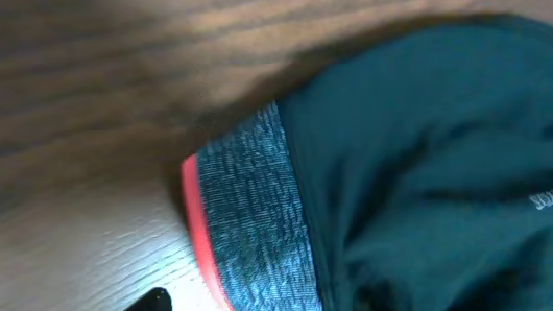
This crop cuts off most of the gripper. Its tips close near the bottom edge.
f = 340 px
In the left-right direction, the small logo at pixel (546, 199) is displaced from the claw by 0.163 m right.
